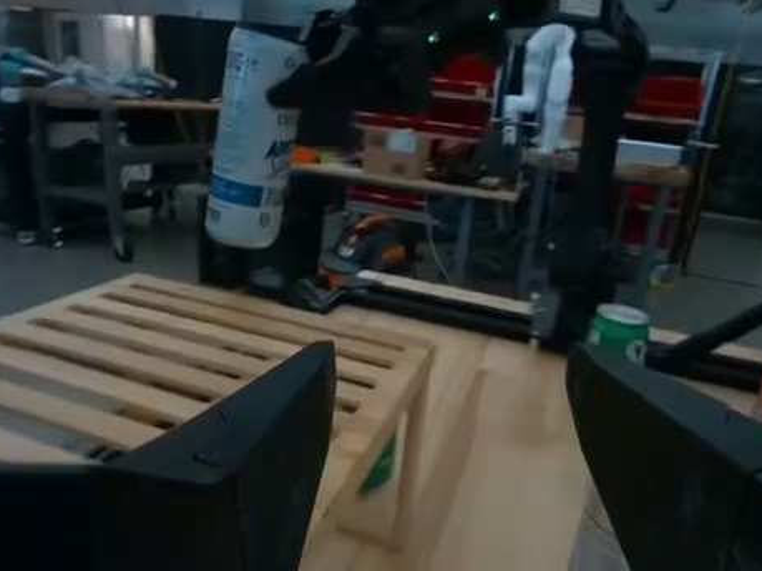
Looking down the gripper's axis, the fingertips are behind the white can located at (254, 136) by 304 millimeters.
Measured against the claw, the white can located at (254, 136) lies left.
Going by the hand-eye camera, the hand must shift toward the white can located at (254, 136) up.
